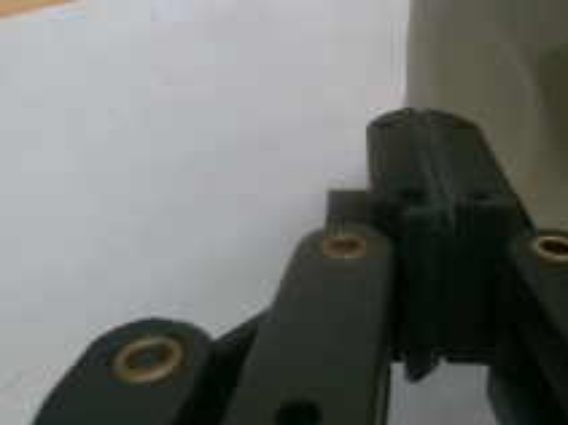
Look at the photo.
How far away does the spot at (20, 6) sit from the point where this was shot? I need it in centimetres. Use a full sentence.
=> Along the camera's viewing axis, the spot at (20, 6) is 25.8 centimetres out.
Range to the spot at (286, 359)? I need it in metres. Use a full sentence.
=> From the viewpoint of this photo, the spot at (286, 359) is 0.062 metres away.
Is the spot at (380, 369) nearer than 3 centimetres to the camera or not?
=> No.
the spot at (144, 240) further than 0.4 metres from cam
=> No.
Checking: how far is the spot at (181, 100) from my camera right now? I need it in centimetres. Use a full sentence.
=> The spot at (181, 100) has a depth from the camera of 19.1 centimetres.
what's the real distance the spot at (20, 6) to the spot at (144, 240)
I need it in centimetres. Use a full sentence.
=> The distance separating the spot at (20, 6) and the spot at (144, 240) is roughly 14.8 centimetres.
